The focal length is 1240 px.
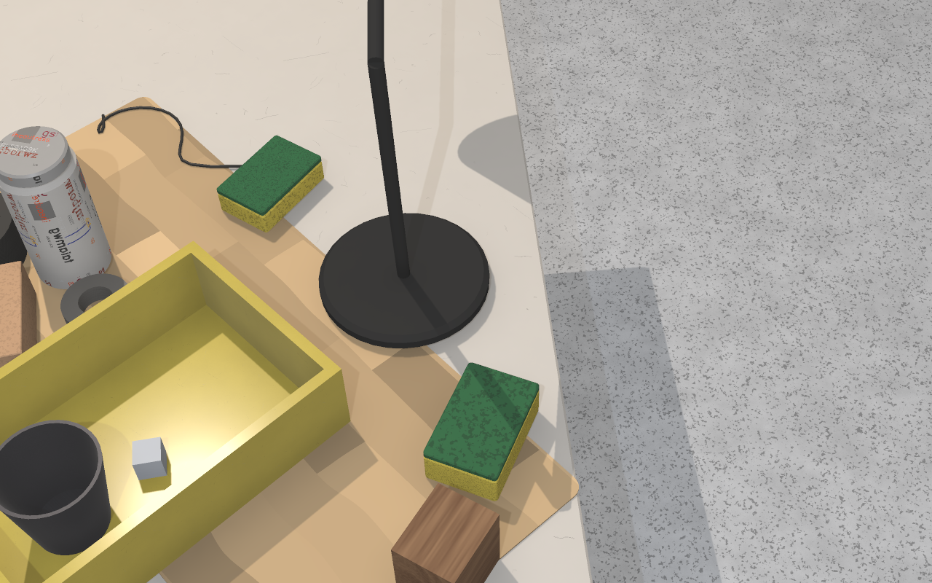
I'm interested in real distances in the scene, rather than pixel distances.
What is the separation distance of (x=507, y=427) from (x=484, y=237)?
0.814 ft

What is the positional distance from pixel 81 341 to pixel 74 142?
0.323 metres

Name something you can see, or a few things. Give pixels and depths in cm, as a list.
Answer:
- block [149, 458]: 100.4 cm
- jar [52, 206]: 107.0 cm

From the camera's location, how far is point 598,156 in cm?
222.3

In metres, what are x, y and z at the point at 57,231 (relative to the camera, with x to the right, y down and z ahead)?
(-0.361, -0.053, 1.092)

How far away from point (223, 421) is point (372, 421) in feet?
0.415

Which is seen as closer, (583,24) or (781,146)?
(781,146)

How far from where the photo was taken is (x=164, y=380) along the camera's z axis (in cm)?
108.3

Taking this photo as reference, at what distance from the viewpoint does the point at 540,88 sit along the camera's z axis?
2.345 m

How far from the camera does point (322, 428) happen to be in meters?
1.027

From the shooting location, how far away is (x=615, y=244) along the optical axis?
2086mm

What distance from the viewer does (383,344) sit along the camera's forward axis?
43.08 inches

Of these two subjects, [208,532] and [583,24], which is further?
[583,24]

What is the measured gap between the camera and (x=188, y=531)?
96.6 cm

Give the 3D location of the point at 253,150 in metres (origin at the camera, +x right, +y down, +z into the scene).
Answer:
(-0.219, -0.145, 1.273)

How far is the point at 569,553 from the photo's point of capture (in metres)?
0.971

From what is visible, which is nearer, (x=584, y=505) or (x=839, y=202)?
(x=584, y=505)

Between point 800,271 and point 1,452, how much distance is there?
1428mm
